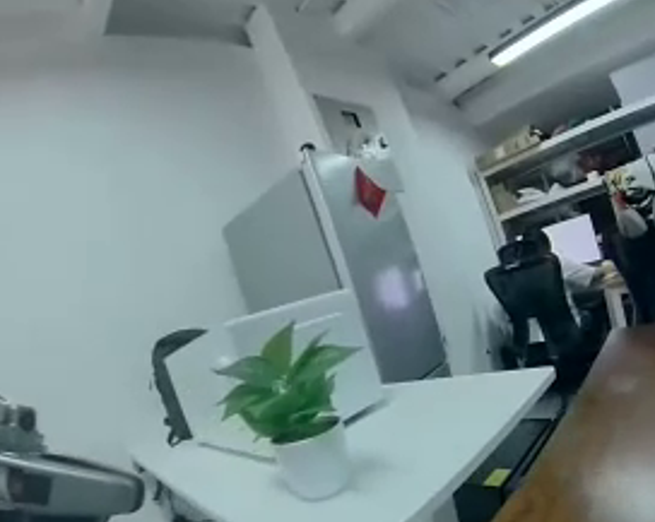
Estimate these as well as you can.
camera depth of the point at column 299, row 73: 210 centimetres.
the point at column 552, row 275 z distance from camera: 204 centimetres.
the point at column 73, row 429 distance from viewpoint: 100 centimetres.
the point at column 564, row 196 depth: 295 centimetres.
